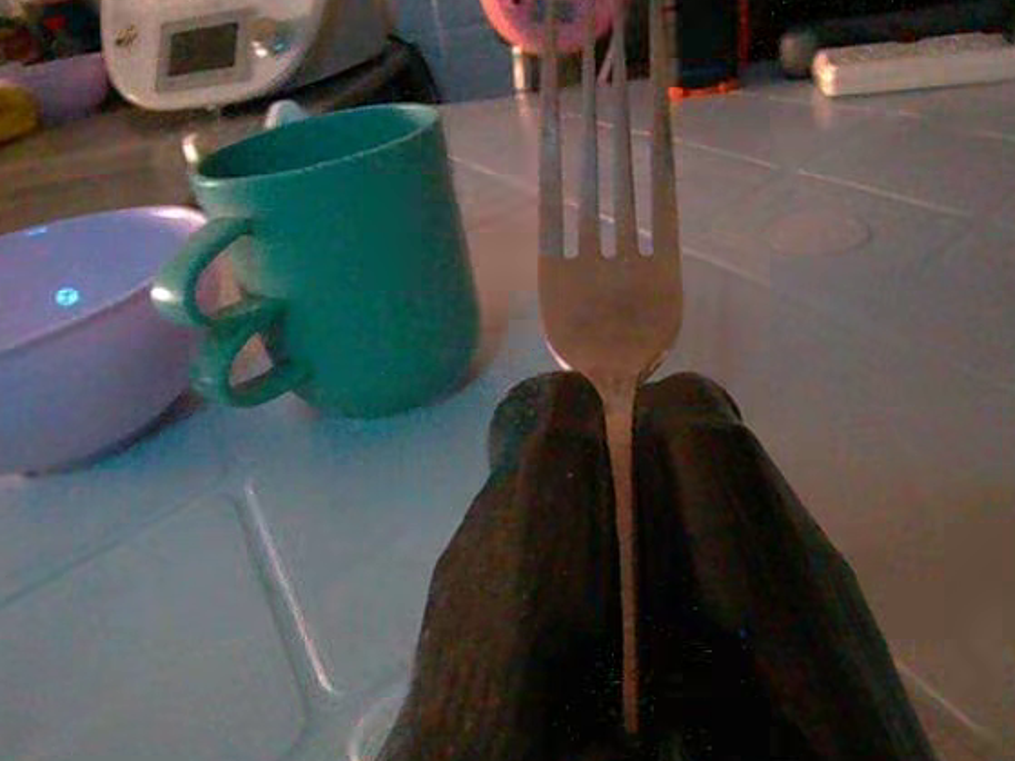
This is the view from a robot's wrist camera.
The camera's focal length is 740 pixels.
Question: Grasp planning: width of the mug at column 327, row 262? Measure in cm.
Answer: 9.1 centimeters

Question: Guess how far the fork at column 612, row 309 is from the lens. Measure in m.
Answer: 0.115 meters

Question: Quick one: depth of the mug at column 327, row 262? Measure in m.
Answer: 0.213 meters

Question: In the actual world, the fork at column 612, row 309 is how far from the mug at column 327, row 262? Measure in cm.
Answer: 12.4 centimeters

